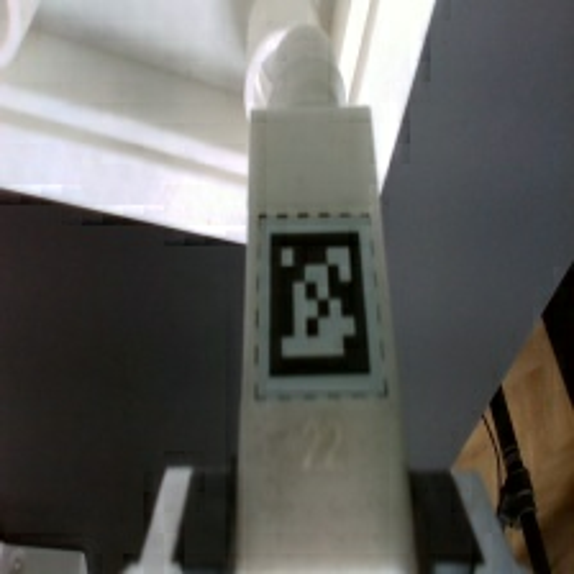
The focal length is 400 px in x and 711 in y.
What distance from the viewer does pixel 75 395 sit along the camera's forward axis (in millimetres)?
286

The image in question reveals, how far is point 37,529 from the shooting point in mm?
365

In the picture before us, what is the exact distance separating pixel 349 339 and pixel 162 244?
0.585 ft

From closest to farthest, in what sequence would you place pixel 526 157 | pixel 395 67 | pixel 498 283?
pixel 395 67, pixel 526 157, pixel 498 283

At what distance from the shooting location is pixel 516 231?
0.794 ft

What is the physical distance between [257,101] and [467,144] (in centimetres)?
12.0

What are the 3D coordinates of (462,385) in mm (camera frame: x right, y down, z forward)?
(128, 44, 304)

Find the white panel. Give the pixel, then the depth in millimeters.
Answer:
(129, 129), 168 millimeters

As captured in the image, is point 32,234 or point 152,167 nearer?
point 152,167

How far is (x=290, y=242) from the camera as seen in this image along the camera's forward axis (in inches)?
3.19

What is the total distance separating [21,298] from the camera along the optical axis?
243mm

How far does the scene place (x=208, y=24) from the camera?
0.177 metres

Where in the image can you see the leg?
(316, 283)

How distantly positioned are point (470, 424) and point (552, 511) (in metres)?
2.289

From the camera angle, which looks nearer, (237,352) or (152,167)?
(152,167)

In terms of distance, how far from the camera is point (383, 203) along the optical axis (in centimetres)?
22.8

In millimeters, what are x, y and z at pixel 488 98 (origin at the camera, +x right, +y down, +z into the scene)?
(98, -52, 203)

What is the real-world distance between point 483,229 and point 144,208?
0.188 metres

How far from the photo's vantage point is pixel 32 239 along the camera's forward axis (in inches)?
8.84
